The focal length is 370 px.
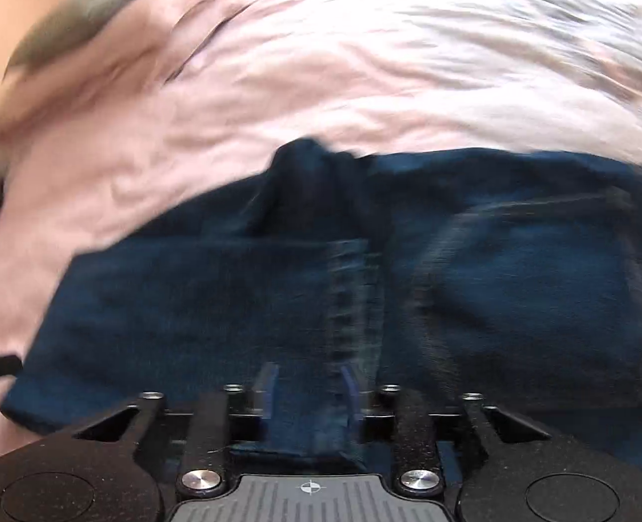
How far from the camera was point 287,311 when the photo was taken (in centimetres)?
19.2

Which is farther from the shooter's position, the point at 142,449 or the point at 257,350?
the point at 257,350

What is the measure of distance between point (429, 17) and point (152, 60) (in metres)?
0.549

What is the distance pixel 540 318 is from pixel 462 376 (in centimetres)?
4.8

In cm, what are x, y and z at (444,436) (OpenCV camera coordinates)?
(3.1, 4.3, 8.0)

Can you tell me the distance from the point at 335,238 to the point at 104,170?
39.7 cm

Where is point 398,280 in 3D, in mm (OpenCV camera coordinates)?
(40, 10, 187)

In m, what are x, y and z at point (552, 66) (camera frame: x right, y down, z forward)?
(0.292, -0.248, 0.347)

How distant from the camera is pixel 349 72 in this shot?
42.6 centimetres

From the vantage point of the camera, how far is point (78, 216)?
383 millimetres

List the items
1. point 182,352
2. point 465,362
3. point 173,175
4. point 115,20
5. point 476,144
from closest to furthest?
point 465,362, point 182,352, point 476,144, point 173,175, point 115,20

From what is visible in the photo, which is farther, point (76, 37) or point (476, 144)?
point (76, 37)

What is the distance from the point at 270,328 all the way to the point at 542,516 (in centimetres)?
16.1

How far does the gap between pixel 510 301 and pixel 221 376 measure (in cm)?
14.6

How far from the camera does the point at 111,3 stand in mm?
642

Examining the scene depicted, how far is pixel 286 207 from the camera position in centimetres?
22.6

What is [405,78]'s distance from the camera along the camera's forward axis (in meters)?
0.387

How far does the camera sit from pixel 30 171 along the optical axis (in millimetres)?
558

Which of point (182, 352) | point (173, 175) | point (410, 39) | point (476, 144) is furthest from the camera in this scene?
point (410, 39)

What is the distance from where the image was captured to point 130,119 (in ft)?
1.701

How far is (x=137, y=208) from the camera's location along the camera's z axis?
349 millimetres

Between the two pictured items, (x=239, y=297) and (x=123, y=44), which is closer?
(x=239, y=297)

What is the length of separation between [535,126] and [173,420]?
33.0cm
